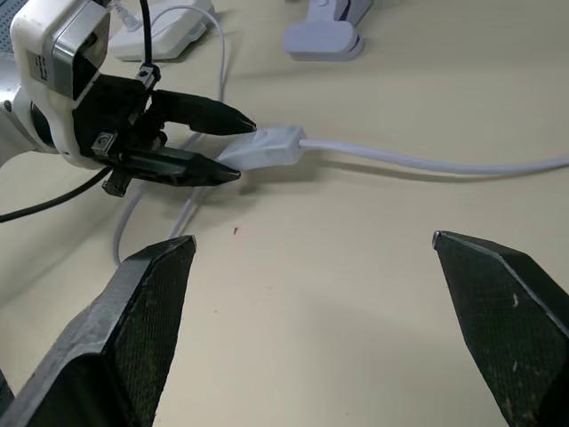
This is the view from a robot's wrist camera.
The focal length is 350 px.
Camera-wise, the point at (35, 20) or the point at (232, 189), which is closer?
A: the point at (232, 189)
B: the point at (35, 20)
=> B
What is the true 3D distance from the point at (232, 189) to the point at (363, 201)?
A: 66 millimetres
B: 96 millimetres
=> B
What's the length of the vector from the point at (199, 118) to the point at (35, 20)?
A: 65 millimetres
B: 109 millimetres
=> B
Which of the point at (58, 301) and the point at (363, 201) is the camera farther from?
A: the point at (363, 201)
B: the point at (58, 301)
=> B
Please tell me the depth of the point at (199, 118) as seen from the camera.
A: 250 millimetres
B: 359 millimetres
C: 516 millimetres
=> A
